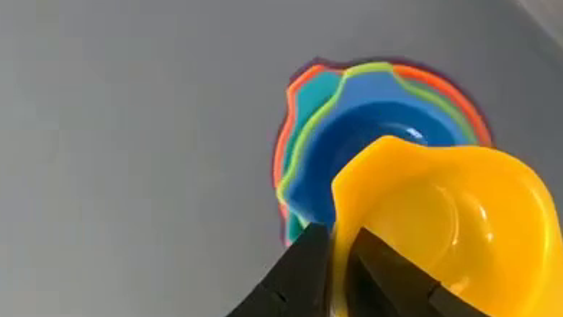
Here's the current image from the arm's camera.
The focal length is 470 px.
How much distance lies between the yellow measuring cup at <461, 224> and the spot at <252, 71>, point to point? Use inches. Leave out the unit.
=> 5.7
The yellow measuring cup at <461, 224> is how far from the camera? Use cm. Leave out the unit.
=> 11.4
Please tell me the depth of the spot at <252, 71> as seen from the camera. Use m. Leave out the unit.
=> 0.233
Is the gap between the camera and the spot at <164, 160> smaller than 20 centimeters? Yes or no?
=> No
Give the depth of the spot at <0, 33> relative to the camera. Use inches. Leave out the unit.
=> 10.4
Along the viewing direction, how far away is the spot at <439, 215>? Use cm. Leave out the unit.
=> 11.4
